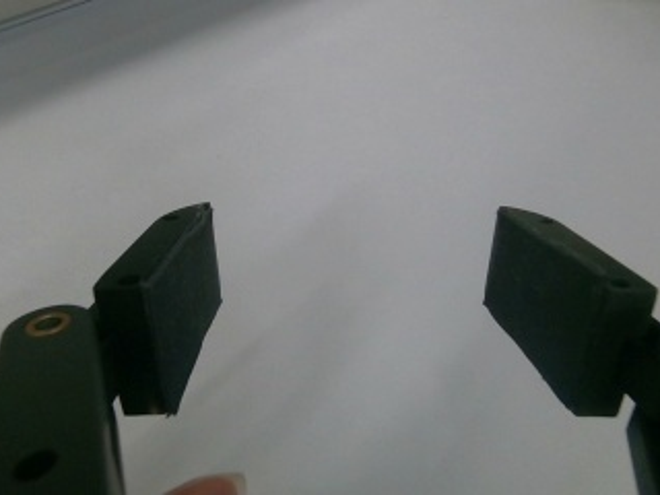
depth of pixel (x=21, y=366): 6.0 centimeters.
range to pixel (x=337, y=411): 15.3 centimeters.
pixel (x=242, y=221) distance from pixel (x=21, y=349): 11.6 centimeters.
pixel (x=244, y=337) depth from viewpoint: 15.7 centimeters.
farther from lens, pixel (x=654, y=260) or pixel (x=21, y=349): Pixel (x=654, y=260).
